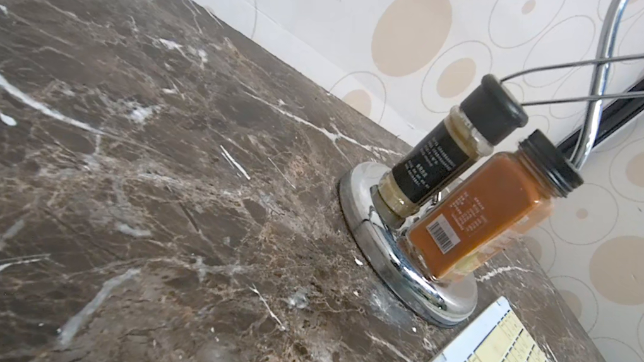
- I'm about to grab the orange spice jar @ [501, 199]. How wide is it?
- Roughly 5 cm.
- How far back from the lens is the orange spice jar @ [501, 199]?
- Roughly 26 cm.
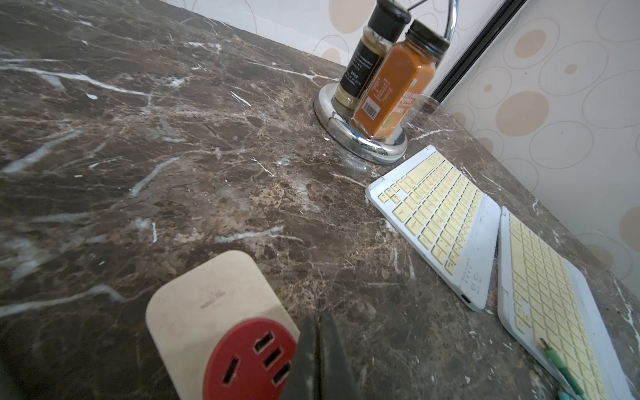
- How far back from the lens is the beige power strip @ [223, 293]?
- Roughly 10 cm.
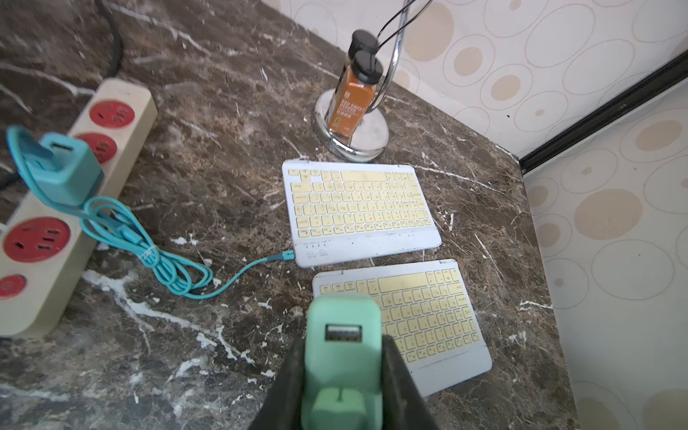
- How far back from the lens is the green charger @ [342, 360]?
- Roughly 8 cm.
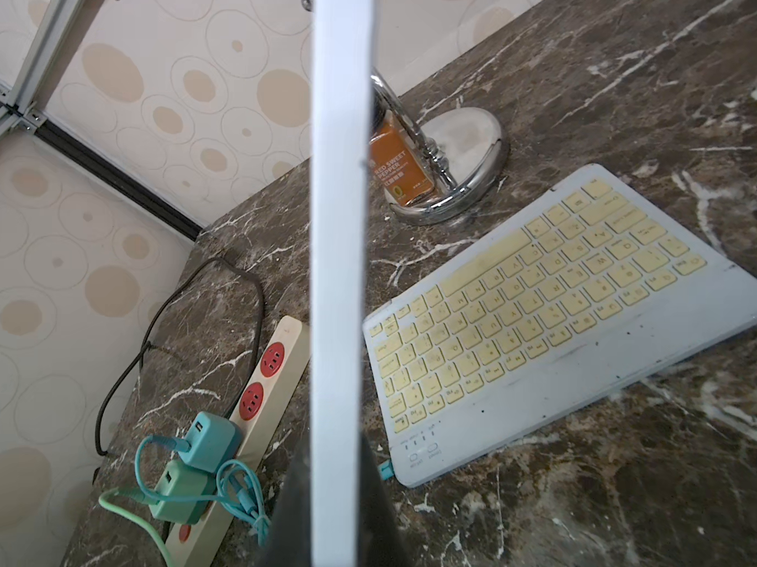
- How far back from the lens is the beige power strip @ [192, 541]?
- Roughly 35 cm.
